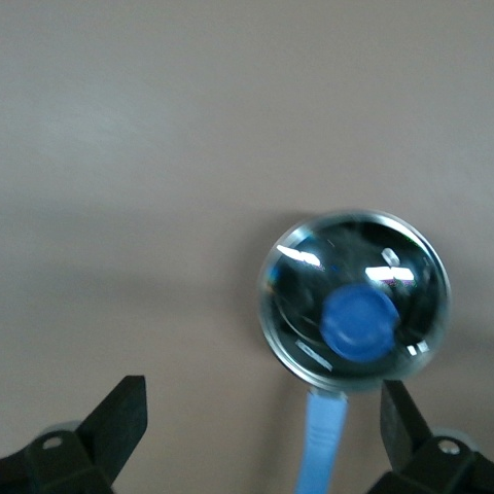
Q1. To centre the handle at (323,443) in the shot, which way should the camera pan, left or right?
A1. right

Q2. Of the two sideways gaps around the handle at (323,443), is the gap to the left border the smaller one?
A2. no

